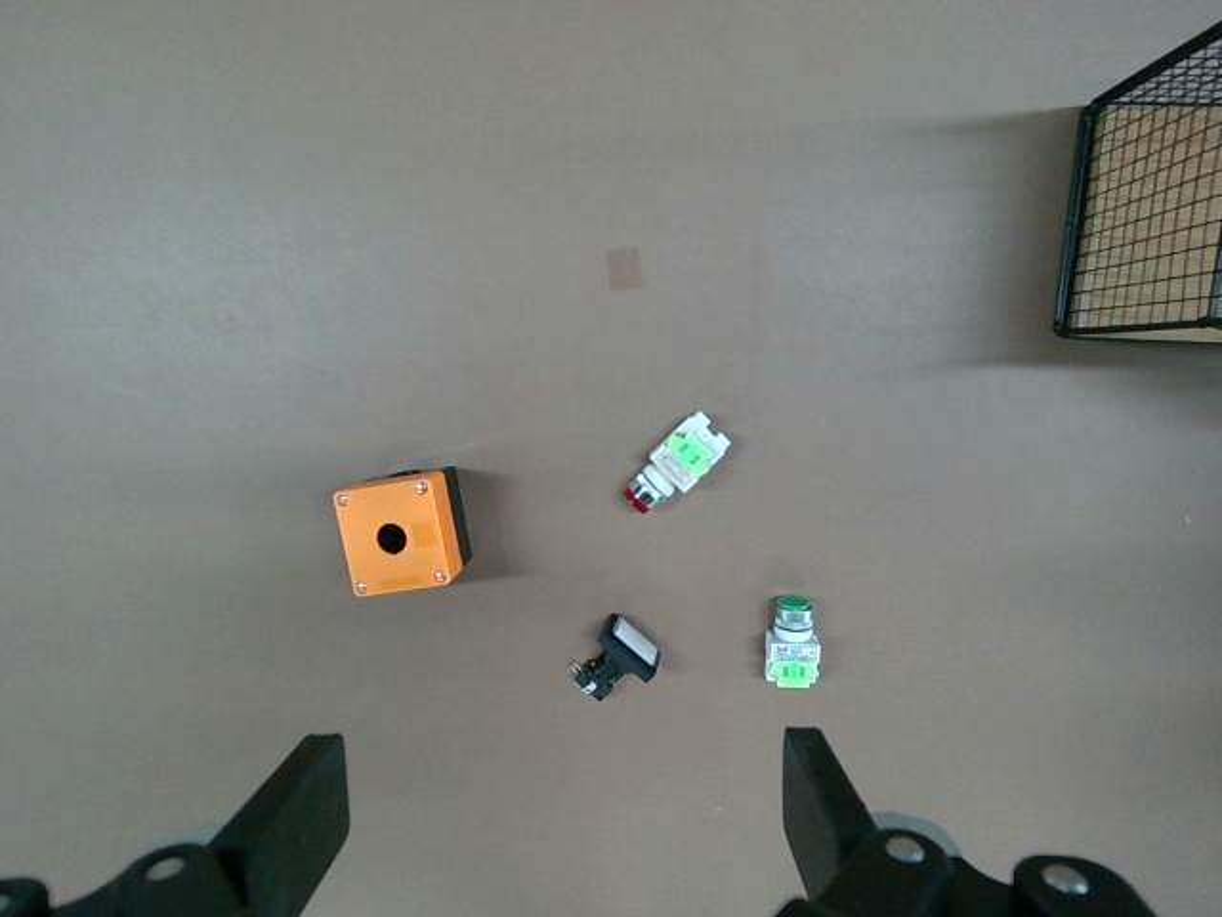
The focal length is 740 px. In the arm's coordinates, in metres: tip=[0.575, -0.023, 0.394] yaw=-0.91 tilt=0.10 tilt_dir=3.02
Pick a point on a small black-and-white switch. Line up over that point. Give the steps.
Small black-and-white switch: at (623, 654)
Spot straight below the gripper: (641, 464)
Offset right in the picture ~ -0.014 m
Offset up in the picture ~ -0.139 m
Picture right, in the arm's axes = (cos(yaw), sin(yaw)) = (cos(-0.91), sin(-0.91)) = (0.614, -0.790)
Picture up, in the arm's axes = (-sin(yaw), cos(yaw)) = (0.790, 0.614)
Move = offset right * picture right + offset up * picture up = -0.014 * (0.614, -0.790) + (-0.139) * (0.790, 0.614) = (-0.118, -0.074) m
Target = tip + move = (0.575, -0.023) + (-0.118, -0.074) = (0.457, -0.097) m
Distance to move = sqrt((-0.118)**2 + (-0.074)**2) = 0.139 m
Lined up before moving (within 0.02 m)? 0.139 >= 0.02, so no
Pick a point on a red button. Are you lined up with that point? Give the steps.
Red button: at (676, 459)
Spot straight below the gripper: (641, 464)
Offset right in the picture ~ 0.026 m
Offset up in the picture ~ 0.008 m
Picture right, in the arm's axes = (cos(yaw), sin(yaw)) = (cos(-0.91), sin(-0.91)) = (0.614, -0.790)
Picture up, in the arm's axes = (-sin(yaw), cos(yaw)) = (0.790, 0.614)
Move = offset right * picture right + offset up * picture up = 0.026 * (0.614, -0.790) + 0.008 * (0.790, 0.614) = (0.022, -0.016) m
Target = tip + move = (0.575, -0.023) + (0.022, -0.016) = (0.597, -0.039) m
Distance to move = sqrt(0.022**2 + (-0.016)**2) = 0.027 m
Lined up (within 0.02 m)? 0.027 >= 0.02, so no
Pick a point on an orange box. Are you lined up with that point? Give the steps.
Orange box: at (400, 533)
Spot straight below the gripper: (641, 464)
Offset right in the picture ~ -0.171 m
Offset up in the picture ~ -0.041 m
Picture right, in the arm's axes = (cos(yaw), sin(yaw)) = (cos(-0.91), sin(-0.91)) = (0.614, -0.790)
Picture up, in the arm's axes = (-sin(yaw), cos(yaw)) = (0.790, 0.614)
Move = offset right * picture right + offset up * picture up = -0.171 * (0.614, -0.790) + (-0.041) * (0.790, 0.614) = (-0.137, 0.110) m
Target = tip + move = (0.575, -0.023) + (-0.137, 0.110) = (0.438, 0.087) m
Distance to move = sqrt((-0.137)**2 + 0.110**2) = 0.176 m
Lined up (within 0.02 m)? 0.176 >= 0.02, so no
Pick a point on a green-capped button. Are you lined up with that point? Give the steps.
Green-capped button: at (793, 646)
Spot straight below the gripper: (641, 464)
Offset right in the picture ~ 0.112 m
Offset up in the picture ~ -0.134 m
Picture right, in the arm's axes = (cos(yaw), sin(yaw)) = (cos(-0.91), sin(-0.91)) = (0.614, -0.790)
Picture up, in the arm's axes = (-sin(yaw), cos(yaw)) = (0.790, 0.614)
Move = offset right * picture right + offset up * picture up = 0.112 * (0.614, -0.790) + (-0.134) * (0.790, 0.614) = (-0.037, -0.171) m
Target = tip + move = (0.575, -0.023) + (-0.037, -0.171) = (0.538, -0.194) m
Distance to move = sqrt((-0.037)**2 + (-0.171)**2) = 0.175 m
Lined up (within 0.02 m)? 0.175 >= 0.02, so no
